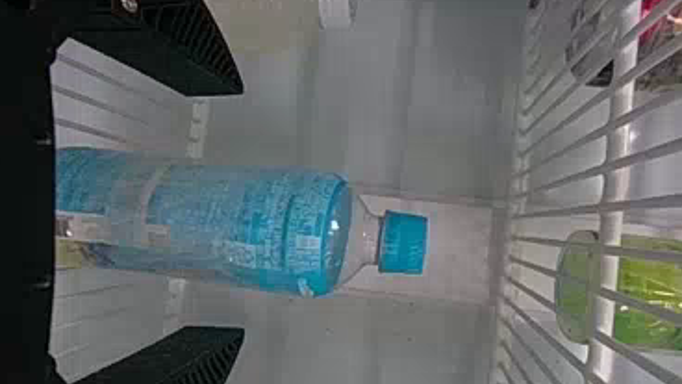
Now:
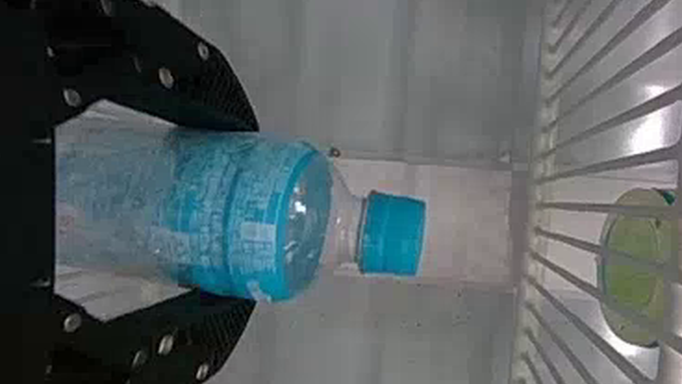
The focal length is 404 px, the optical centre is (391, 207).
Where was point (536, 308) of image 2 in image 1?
[510, 323]
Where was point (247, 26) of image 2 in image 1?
[272, 80]
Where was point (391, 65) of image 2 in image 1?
[394, 117]
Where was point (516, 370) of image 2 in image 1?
[493, 377]
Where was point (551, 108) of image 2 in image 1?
[524, 160]
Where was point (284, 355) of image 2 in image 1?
[293, 364]
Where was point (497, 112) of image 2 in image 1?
[481, 159]
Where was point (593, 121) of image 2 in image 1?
[559, 169]
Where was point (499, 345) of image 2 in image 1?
[480, 357]
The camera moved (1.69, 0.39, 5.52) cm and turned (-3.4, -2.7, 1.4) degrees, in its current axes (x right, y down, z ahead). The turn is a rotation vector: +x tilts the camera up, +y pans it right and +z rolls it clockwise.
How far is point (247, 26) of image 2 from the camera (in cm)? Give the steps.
In image 1: (272, 80)
Lens distortion: small
With the camera's turn undone = (272, 80) rotated by (3.4, 2.7, -1.4) degrees = (287, 58)
Parallax in x = 287 − 247 = 40 px
Pixels from centre = 287 − 391 = -104 px
Depth = (focal length × move right − pixels from centre × move ahead) / parallax = (404 × 1.69 − (-104) × 5.52) / 40 = (682.76 − (-574.08)) / 40 = 1256.84 / 40 = 31.4 cm
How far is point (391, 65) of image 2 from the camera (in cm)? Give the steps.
In image 1: (394, 117)
Lens distortion: small
With the camera's turn undone = (394, 117) rotated by (3.4, 2.7, -1.4) degrees = (411, 91)
Parallax in y = 91 − 65 = 26 px
Pixels from centre = 91 − 207 = -116 px
Depth = (focal length × move down − pixels from centre × move ahead) / parallax = (404 × 0.39 − (-116) × 5.52) / 26 = (157.56 − (-640.32)) / 26 = 797.88 / 26 = 30.7 cm
